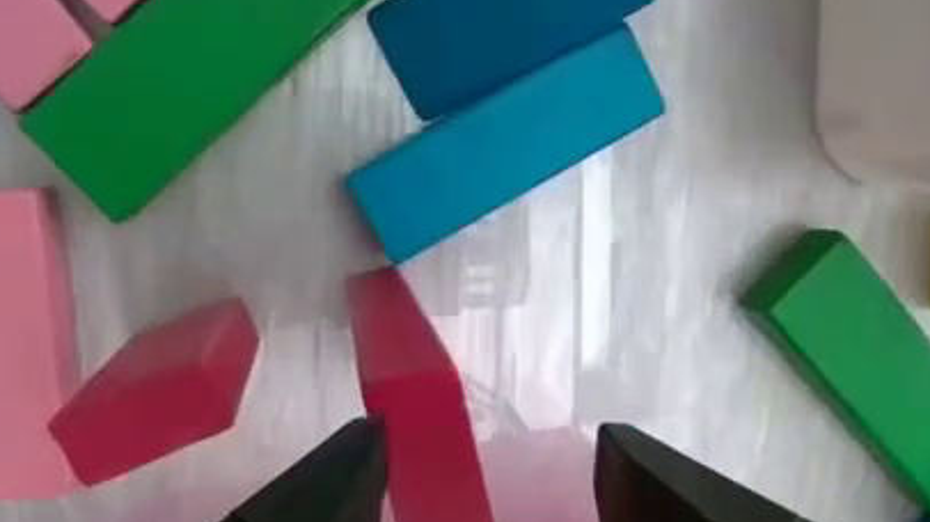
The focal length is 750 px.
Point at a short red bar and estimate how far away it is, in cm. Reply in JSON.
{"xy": [418, 438], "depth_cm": 11.2}
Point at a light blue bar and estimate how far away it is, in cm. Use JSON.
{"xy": [502, 143], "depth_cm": 17.5}
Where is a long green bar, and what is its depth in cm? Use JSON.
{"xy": [211, 51], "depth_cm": 16.4}
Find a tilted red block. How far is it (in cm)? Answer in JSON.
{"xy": [152, 397], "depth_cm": 13.2}
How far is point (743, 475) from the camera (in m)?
0.222
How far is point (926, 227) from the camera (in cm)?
20.9
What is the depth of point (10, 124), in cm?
17.6
